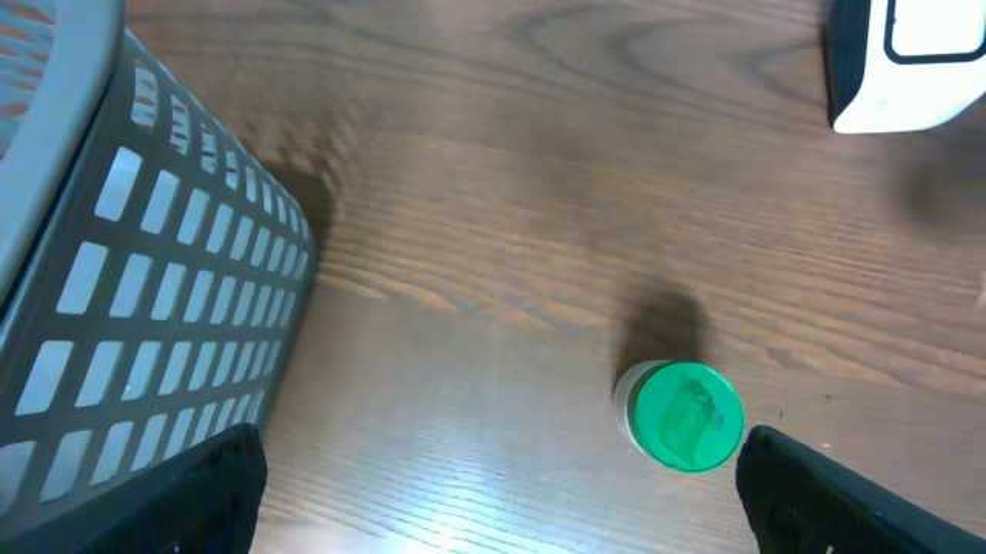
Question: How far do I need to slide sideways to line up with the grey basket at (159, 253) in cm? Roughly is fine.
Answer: 14 centimetres to the left

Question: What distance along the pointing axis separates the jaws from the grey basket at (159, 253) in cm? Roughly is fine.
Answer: 12 centimetres

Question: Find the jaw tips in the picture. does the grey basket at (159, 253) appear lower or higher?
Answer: higher

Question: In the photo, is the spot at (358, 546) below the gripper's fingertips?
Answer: yes

